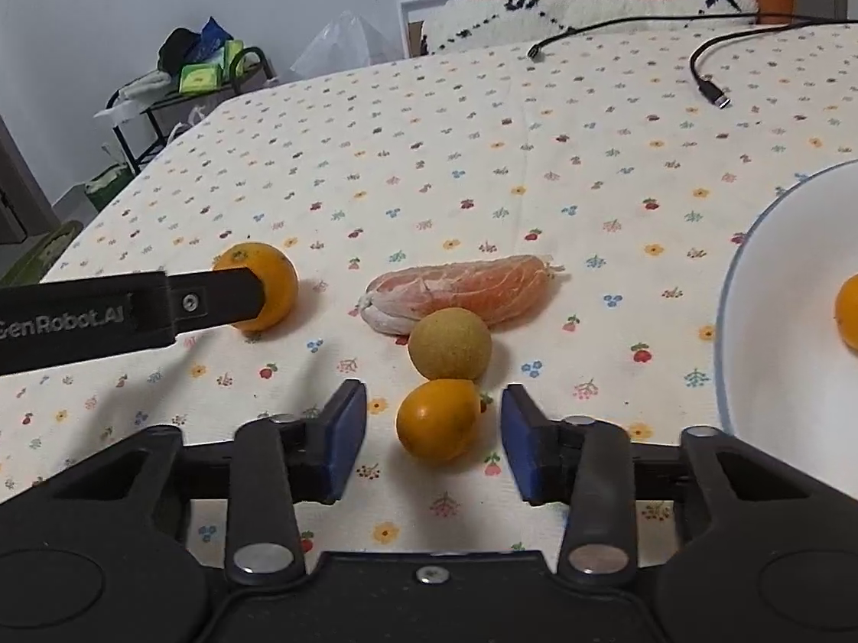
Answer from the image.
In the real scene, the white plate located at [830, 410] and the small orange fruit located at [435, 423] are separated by 12 centimetres, point to point.
